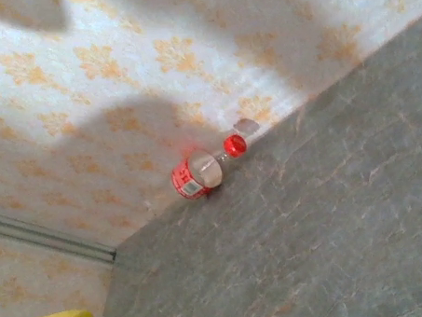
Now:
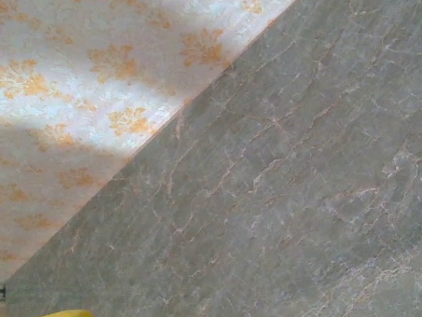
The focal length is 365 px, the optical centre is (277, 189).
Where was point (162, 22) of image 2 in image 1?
[307, 14]
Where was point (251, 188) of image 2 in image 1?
[367, 180]
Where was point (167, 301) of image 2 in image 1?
[260, 281]
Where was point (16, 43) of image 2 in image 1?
[182, 22]
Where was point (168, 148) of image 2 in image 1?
[285, 138]
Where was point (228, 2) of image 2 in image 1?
out of view
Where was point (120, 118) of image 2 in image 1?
[248, 105]
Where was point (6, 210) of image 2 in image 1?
[134, 177]
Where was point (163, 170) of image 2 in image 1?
[277, 158]
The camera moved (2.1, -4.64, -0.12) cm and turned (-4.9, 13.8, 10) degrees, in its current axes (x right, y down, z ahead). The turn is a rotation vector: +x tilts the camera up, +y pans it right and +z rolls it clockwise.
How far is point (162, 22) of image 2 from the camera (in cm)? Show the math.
In image 1: (307, 14)
Lens distortion: small
Corrected for the turn = (307, 14) rotated by (4.9, -13.8, -10) degrees = (182, -25)
Parallax in y = -25 - 22 = -47 px
Pixels from centre = -25 - 189 = -214 px
Depth = (focal length * move down - pixels from centre * move ahead) / parallax = (365 * (-4.64) - (-214) * (-0.12)) / (-47) = (-1693.6 - 25.68) / (-47) = -1719.28 / (-47) = 36.6 cm
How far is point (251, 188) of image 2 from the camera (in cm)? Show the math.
In image 1: (367, 180)
Lens distortion: small
Corrected for the turn = (367, 180) rotated by (4.9, -13.8, -10) degrees = (272, 142)
Parallax in y = 142 - 188 = -46 px
Pixels from centre = 142 - 189 = -47 px
Depth = (focal length * move down - pixels from centre * move ahead) / parallax = (365 * (-4.64) - (-47) * (-0.12)) / (-46) = (-1693.6 - 5.64) / (-46) = -1699.24 / (-46) = 36.9 cm
